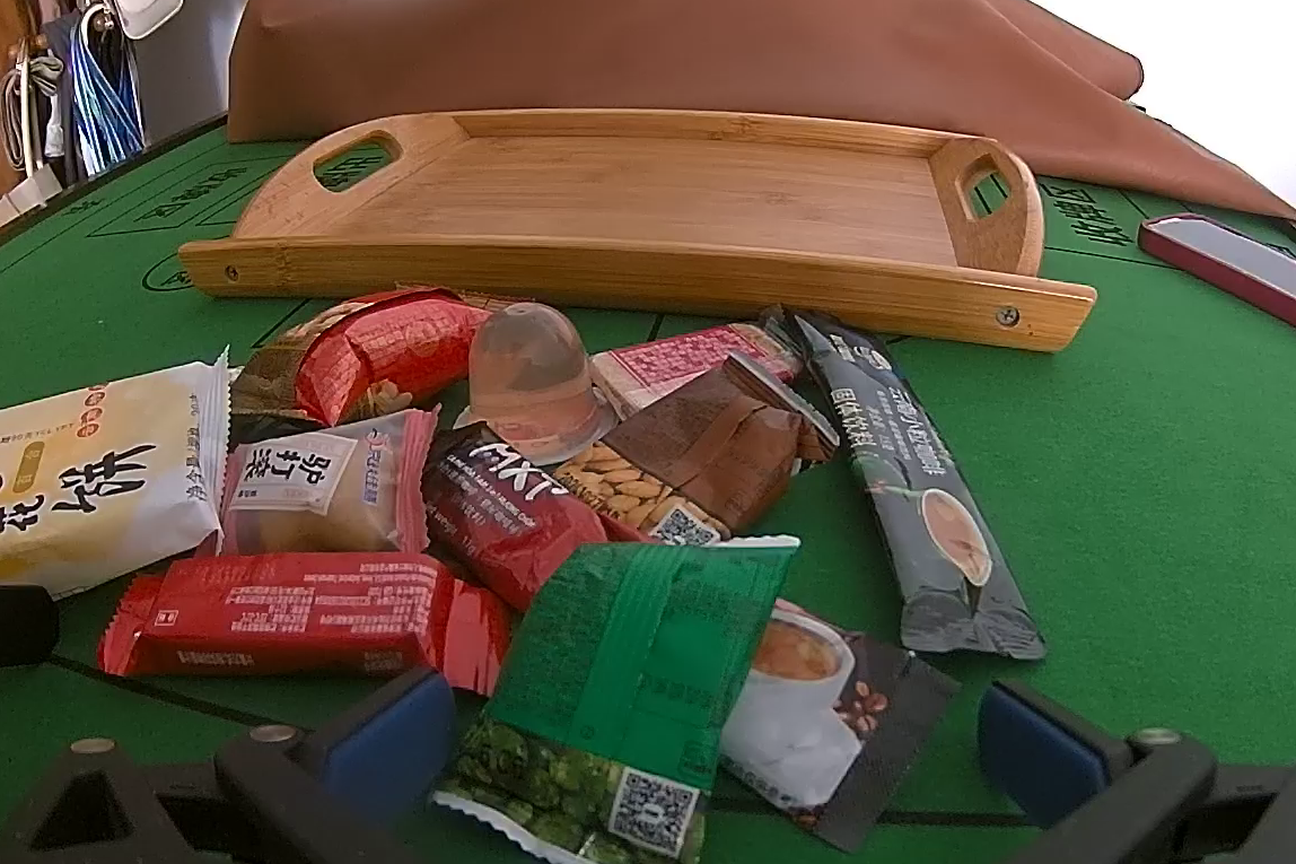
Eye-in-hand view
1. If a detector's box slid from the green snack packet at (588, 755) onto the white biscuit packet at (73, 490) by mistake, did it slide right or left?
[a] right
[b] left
b
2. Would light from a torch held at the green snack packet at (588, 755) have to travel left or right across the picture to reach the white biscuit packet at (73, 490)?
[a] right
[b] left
b
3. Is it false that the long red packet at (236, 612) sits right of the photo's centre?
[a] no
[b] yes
b
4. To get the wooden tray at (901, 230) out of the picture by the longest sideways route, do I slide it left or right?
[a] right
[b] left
b
